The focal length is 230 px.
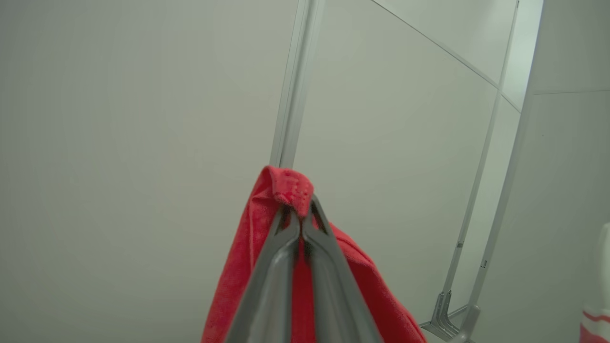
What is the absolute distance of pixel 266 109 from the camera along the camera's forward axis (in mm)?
518

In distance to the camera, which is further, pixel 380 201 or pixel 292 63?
pixel 380 201

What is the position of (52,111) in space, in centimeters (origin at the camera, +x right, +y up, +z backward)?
(-40.0, 8.8, -35.2)

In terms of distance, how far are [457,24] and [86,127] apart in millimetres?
1013

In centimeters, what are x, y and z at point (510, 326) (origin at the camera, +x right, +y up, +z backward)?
(70.4, -54.5, -75.7)

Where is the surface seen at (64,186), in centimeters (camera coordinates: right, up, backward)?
(-40.5, -3.3, -38.0)

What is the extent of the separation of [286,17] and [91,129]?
0.419m

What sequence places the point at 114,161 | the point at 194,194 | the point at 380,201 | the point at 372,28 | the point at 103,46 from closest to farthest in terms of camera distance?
the point at 103,46 → the point at 114,161 → the point at 194,194 → the point at 372,28 → the point at 380,201

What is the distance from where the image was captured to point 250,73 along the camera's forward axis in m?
0.482

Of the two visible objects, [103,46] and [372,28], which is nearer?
[103,46]

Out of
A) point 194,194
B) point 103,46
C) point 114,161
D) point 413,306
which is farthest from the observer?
point 413,306

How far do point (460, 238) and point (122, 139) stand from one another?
118.8 cm

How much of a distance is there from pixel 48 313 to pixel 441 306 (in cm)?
126.3

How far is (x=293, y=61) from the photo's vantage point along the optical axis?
50.9cm

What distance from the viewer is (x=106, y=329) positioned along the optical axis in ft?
1.455

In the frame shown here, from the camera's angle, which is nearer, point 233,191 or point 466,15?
point 233,191

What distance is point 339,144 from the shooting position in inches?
24.59

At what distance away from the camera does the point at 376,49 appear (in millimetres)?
620

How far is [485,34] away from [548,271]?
0.824m

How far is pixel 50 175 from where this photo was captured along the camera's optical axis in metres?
0.368

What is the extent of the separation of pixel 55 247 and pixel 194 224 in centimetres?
23.0

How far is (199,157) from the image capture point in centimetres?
48.2

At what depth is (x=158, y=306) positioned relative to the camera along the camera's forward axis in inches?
19.24
